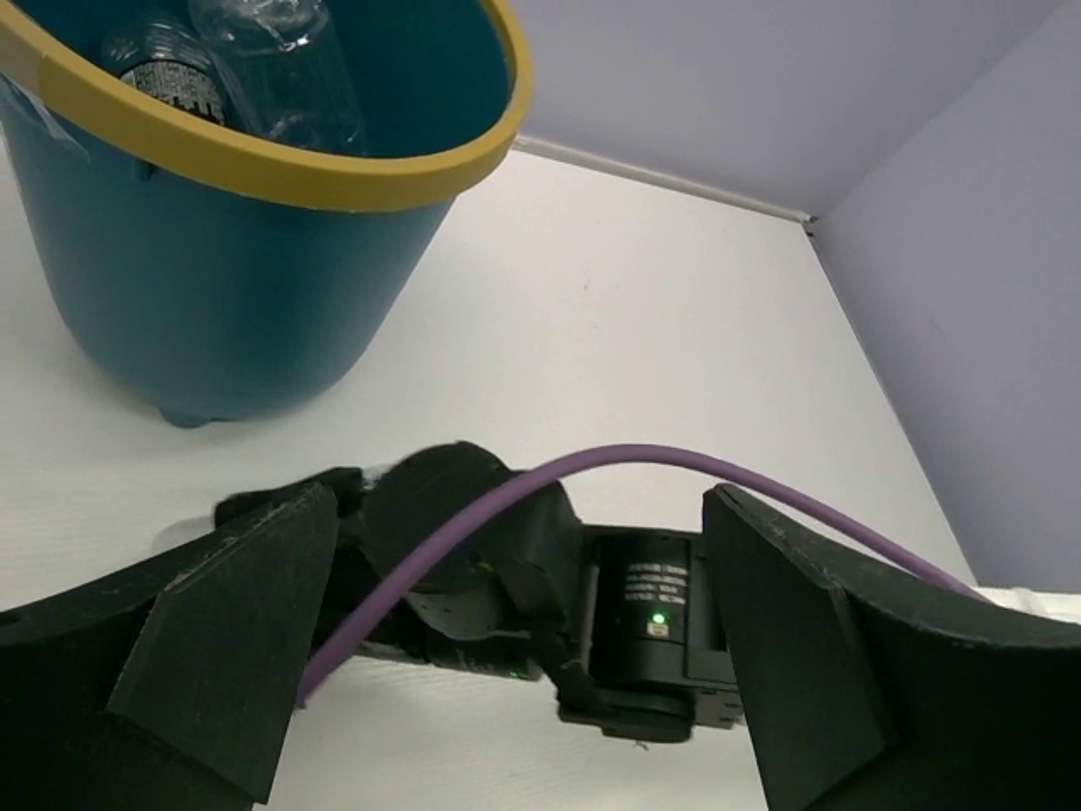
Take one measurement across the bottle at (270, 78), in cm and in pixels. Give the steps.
True size: about 6.2 cm
Opposite edges: (229, 92), (343, 55)
Apparent size = sqrt((343 - 229)^2 + (92 - 55)^2) = 120 px
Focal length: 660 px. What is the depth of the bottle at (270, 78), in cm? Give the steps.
Distance from the camera = focal length * true size / apparent size = 660 * 6.2 / 120 = 34.1 cm
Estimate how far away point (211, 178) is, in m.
0.234
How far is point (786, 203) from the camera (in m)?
1.030
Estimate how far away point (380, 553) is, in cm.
22.8
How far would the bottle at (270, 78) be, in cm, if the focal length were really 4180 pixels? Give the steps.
Distance from the camera = focal length * true size / apparent size = 4180 * 6.2 / 120 = 216.0 cm
